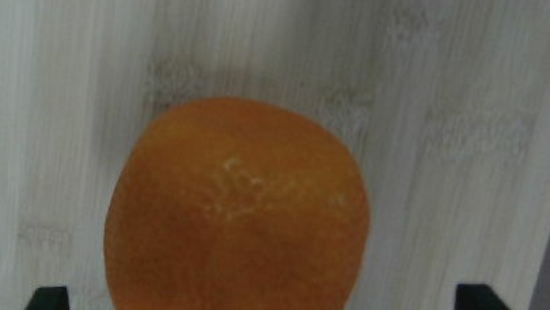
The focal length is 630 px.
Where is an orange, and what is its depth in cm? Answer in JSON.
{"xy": [238, 235], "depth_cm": 14.4}
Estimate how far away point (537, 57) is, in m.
0.20
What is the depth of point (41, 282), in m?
0.21
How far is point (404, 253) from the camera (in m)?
0.22
